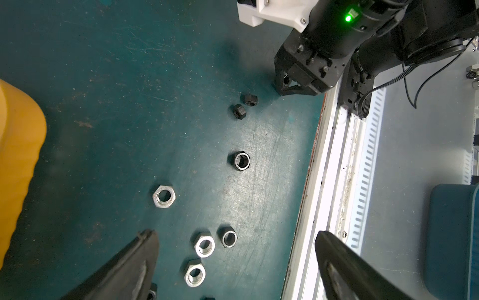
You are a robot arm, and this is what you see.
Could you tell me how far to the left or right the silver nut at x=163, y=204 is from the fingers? left: 86 millimeters
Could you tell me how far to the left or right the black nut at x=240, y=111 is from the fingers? right: 5 millimeters
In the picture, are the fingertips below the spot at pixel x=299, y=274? nope
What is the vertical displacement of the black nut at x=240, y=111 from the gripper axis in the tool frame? up: 23 millimeters
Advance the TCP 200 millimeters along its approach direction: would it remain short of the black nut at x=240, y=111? nope
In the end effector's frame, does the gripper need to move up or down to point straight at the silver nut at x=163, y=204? down
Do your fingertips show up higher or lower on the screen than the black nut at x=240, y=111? lower
